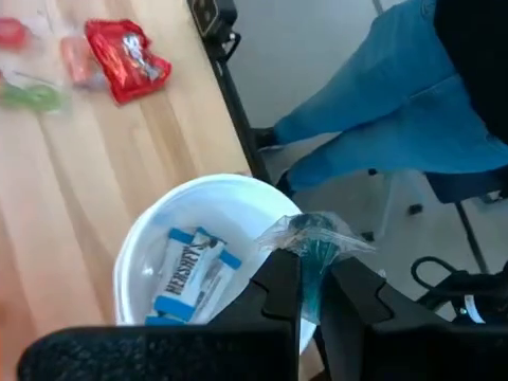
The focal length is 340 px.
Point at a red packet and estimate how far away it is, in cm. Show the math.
Location: (137, 70)
Edges: (115, 21), (147, 94)
Size in pixels = sqrt((147 - 115)**2 + (94 - 21)**2) = 80 px
Physical size ~ 7.7 cm
Depth = focal length * physical size / size in pixels = 340 * 7.7 / 80 = 32.7 cm
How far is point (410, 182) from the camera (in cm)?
181.7
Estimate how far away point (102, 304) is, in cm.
29.2
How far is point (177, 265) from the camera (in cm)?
31.0
